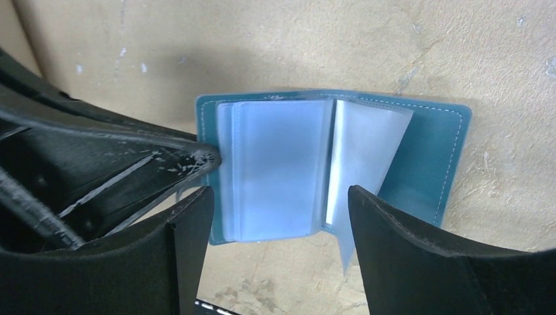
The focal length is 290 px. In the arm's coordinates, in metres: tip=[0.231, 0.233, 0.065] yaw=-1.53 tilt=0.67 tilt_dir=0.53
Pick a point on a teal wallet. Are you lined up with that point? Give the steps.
Teal wallet: at (307, 142)
Where the gripper would land if it went straight down: (298, 171)
Gap right in the image ≈ 0.005 m
Gap up in the image ≈ 0.019 m
Image right, in the arm's axes = (cos(yaw), sin(yaw)) = (cos(-1.53), sin(-1.53)) = (0.041, -0.999)
Image up, in the arm's axes = (-sin(yaw), cos(yaw)) = (0.999, 0.041)
Move = gap right × image right + gap up × image up = 0.005 × (0.041, -0.999) + 0.019 × (0.999, 0.041) = (0.019, -0.004) m
Goal = tip + move = (0.231, 0.233) + (0.019, -0.004) = (0.250, 0.229) m
Distance to move = √(0.019² + (-0.004)²) = 0.019 m
Lined up (within 0.02 m)? 0.019 < 0.02, so yes
